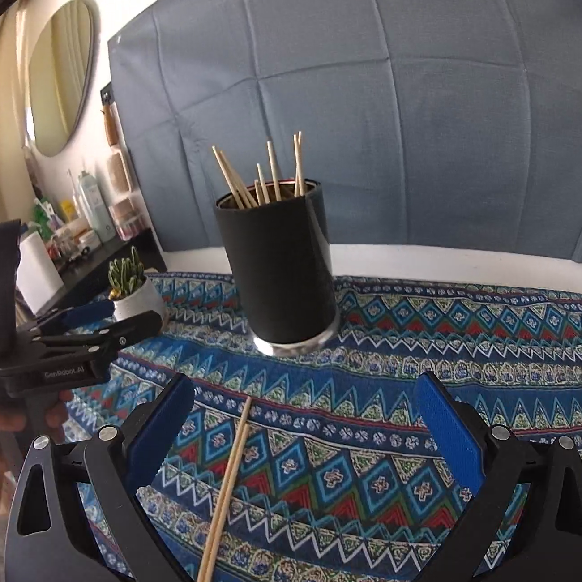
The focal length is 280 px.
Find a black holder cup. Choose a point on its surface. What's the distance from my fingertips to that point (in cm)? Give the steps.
Where the fingertips would meet: pixel (303, 373), depth ≈ 12.9 cm
Black holder cup: pixel (277, 243), depth ≈ 22.9 cm
Forward = object depth − fingertip depth = 22.9 − 12.9 = 10.0 cm
Right of the fingertips ≈ -2.1 cm
Down from the fingertips ≈ -8.3 cm
Distance = √(forward² + right² + down²) = √(10.0² + (-2.1)² + (-8.3)²) = 13.2 cm
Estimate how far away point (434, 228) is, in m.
0.396
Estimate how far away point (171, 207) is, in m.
0.551
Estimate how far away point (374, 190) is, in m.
0.393
